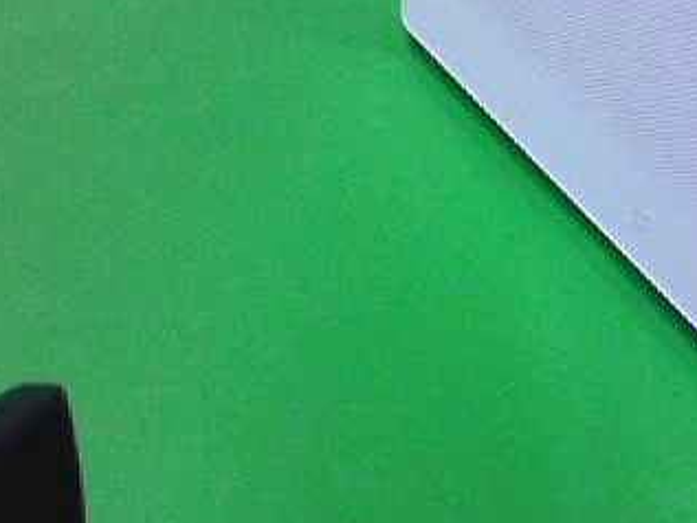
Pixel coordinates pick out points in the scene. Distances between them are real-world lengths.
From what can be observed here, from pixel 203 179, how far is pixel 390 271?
0.093 meters

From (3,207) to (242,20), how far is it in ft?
0.486

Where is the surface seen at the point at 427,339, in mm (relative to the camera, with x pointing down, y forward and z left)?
(30, 417, -30)

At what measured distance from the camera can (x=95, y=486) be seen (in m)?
0.385

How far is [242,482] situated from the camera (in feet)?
1.261

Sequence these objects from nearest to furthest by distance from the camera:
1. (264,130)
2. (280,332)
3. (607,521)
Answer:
(607,521) < (280,332) < (264,130)

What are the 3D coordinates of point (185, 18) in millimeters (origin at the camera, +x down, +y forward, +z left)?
(-119, 537, 79)

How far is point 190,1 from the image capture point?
545 millimetres

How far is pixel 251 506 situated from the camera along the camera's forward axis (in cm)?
37.9

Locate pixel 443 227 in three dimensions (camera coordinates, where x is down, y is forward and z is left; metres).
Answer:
(-0.014, 0.451, -0.039)

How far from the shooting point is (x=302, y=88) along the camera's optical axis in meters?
0.504

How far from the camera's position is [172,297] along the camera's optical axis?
1.419ft

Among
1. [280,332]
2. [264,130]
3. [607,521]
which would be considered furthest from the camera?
[264,130]

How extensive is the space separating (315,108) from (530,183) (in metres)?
0.105

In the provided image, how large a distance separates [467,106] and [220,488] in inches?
8.24

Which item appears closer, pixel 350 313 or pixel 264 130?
pixel 350 313

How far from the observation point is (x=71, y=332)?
424mm

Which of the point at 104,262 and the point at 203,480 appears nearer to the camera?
the point at 203,480

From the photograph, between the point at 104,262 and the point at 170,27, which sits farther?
the point at 170,27

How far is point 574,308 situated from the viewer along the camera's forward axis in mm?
423

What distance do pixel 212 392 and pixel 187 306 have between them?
0.131ft

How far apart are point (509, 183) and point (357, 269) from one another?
80mm

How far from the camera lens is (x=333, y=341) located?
1.371 feet
